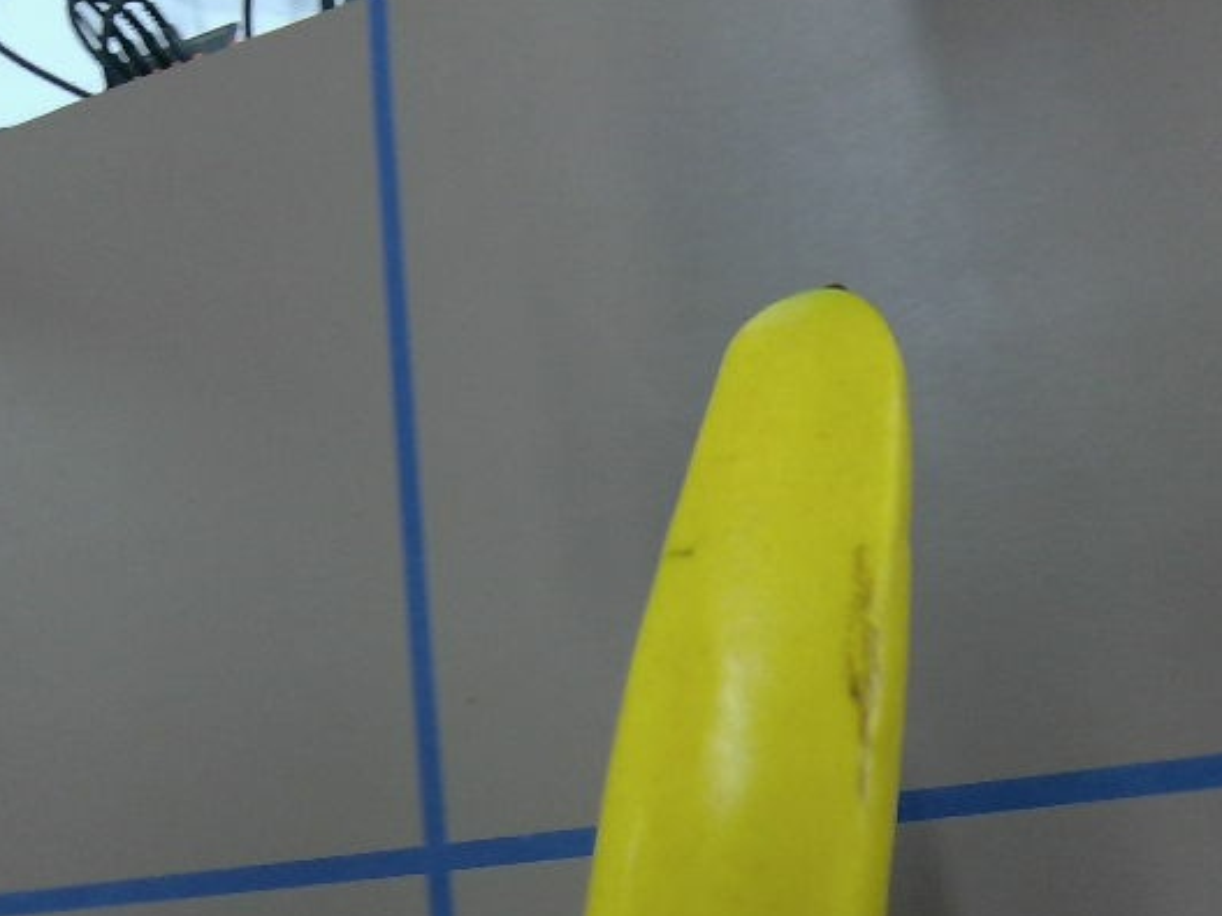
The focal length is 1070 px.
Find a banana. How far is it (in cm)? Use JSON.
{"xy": [736, 912], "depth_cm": 12.8}
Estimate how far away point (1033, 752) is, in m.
0.348
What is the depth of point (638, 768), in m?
0.142
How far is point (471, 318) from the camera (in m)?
0.454
